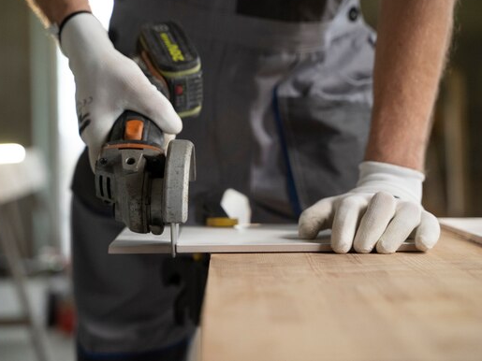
* **the saw blade guard seen at (178, 180) width (real) (centimeters):** 3.4
* **breadth of the white work glove seen at (109, 84) (centimeters):** 9.3
* **Distance (the white work glove seen at (109, 84), the power tool seen at (143, 141)) (centimeters):** 13.9
* **distance from camera to the saw blade guard seen at (178, 180) (centimeters):** 97.2
* **the white tile board seen at (226, 241) actual length (centimeters):** 35.4
